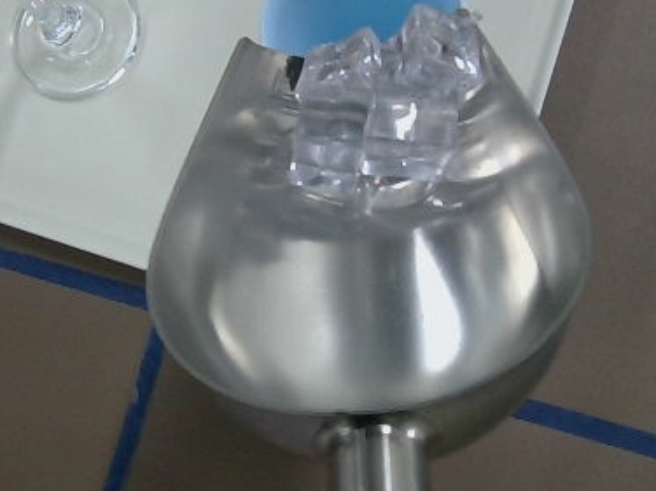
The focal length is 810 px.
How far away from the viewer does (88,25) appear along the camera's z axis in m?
0.40

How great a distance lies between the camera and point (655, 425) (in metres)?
0.34

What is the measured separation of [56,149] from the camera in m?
0.40

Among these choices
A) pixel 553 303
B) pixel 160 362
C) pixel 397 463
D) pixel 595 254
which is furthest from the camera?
pixel 160 362

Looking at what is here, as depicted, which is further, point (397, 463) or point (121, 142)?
point (121, 142)

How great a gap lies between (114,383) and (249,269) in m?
0.23

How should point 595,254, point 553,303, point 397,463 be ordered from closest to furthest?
point 397,463
point 553,303
point 595,254

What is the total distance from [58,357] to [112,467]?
0.06 m

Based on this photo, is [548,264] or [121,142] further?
[121,142]

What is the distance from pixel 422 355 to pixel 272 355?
0.03 metres

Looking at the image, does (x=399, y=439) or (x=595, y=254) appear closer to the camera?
(x=399, y=439)

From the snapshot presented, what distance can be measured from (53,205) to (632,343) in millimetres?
275

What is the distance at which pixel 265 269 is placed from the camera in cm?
17.4

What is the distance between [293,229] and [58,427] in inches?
9.92

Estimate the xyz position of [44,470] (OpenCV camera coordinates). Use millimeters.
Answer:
(-132, 105, 380)

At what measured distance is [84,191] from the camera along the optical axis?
0.39 meters

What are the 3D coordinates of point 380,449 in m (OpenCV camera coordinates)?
(0.010, 0.037, 0.150)

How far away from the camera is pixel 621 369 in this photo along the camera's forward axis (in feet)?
1.13

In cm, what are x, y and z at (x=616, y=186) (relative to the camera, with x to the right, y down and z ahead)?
(12.6, -2.6, 35.4)

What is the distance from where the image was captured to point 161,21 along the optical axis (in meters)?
0.40

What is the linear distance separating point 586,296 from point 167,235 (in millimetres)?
221

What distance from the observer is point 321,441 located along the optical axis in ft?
0.52

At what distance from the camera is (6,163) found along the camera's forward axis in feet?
1.32
